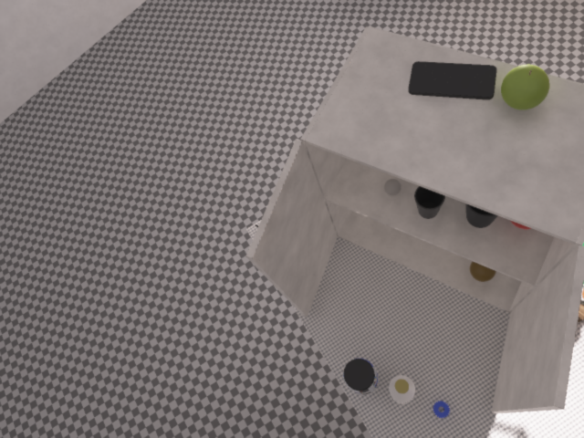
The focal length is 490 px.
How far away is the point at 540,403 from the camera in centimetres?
77.7

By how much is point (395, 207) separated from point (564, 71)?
1.928m

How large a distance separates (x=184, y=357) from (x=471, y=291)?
152.9cm

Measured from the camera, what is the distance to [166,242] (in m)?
2.631

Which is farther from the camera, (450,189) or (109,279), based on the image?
(109,279)

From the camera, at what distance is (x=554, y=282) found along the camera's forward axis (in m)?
0.882

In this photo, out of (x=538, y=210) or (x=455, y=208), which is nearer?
(x=538, y=210)

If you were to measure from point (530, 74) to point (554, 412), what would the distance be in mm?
825

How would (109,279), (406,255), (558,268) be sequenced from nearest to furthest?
(558,268) < (406,255) < (109,279)

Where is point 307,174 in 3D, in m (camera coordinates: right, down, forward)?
(0.032, -0.094, 1.040)

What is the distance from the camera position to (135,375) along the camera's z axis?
7.845ft

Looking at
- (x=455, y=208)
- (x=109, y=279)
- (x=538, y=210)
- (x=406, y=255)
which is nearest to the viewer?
(x=538, y=210)

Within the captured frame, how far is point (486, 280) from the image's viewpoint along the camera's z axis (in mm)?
1282

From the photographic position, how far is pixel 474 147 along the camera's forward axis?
877mm

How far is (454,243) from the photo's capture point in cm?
109.7

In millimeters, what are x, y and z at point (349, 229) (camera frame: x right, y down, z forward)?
(169, 31, 1454)

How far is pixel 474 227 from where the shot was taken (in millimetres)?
1101

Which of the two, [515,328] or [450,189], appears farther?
[515,328]

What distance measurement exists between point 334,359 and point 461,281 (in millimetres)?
403

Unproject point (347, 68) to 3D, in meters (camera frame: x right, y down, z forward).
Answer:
(0.112, -0.304, 0.998)

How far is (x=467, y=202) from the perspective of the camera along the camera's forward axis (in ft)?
2.768

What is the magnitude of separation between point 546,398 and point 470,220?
16.75 inches

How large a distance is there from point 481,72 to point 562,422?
33.43 inches
